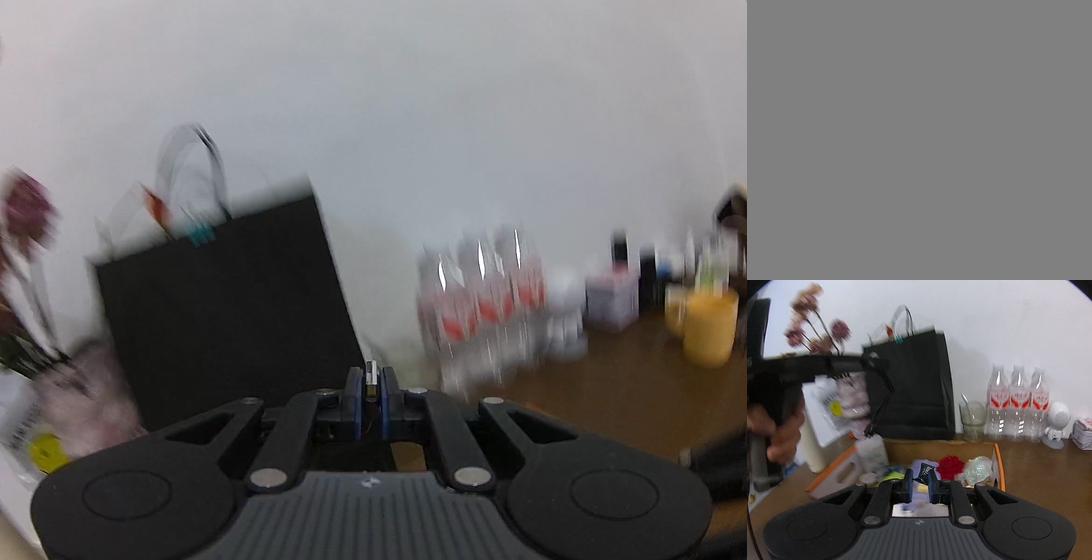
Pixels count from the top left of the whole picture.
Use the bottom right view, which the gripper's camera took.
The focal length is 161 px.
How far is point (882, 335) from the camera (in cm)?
42.5
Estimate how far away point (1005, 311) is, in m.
0.303
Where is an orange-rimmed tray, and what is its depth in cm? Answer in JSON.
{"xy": [998, 463], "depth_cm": 25.4}
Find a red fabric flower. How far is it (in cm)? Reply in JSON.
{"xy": [951, 466], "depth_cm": 31.9}
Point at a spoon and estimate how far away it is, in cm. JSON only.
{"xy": [967, 406], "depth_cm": 46.1}
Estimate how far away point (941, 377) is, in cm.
36.4
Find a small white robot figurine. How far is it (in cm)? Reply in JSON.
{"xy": [1056, 424], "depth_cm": 33.9}
